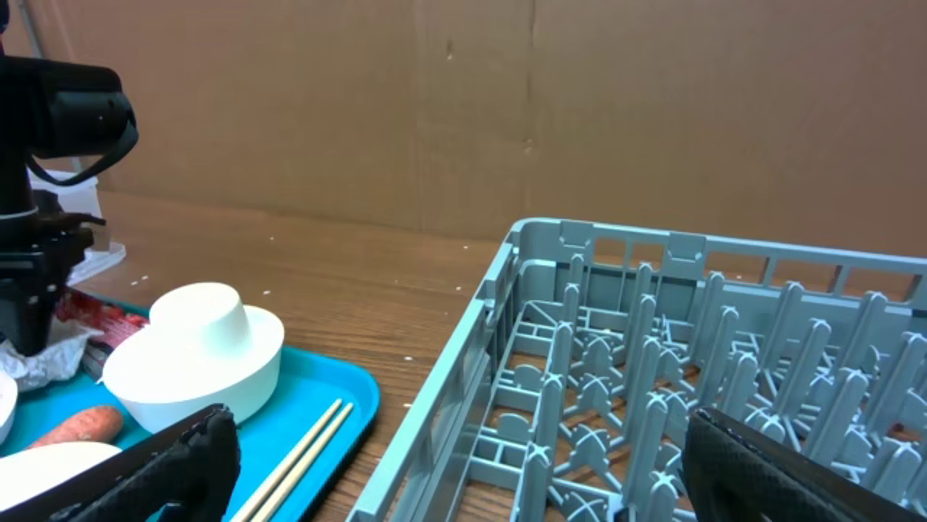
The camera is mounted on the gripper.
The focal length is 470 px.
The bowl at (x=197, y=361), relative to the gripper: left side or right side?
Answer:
Left, I think.
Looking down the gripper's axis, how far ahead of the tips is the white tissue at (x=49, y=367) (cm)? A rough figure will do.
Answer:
Roughly 23 centimetres ahead of the tips.
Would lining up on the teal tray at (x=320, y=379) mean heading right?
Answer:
no
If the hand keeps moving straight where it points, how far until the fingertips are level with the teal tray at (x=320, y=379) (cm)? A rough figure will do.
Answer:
24 centimetres.
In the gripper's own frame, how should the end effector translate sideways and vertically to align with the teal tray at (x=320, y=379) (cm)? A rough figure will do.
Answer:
In the gripper frame, pointing the fingers straight at the teal tray at (x=320, y=379) calls for a shift of 12 centimetres left and 18 centimetres down.
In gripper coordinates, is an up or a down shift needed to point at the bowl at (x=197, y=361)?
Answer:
In the end effector's frame, pointing straight at the bowl at (x=197, y=361) requires the gripper to move down.
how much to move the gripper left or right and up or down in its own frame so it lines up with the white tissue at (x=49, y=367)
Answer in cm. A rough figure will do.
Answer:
The gripper should go 33 centimetres left and 16 centimetres down.
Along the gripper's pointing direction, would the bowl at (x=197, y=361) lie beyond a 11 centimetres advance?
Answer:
yes
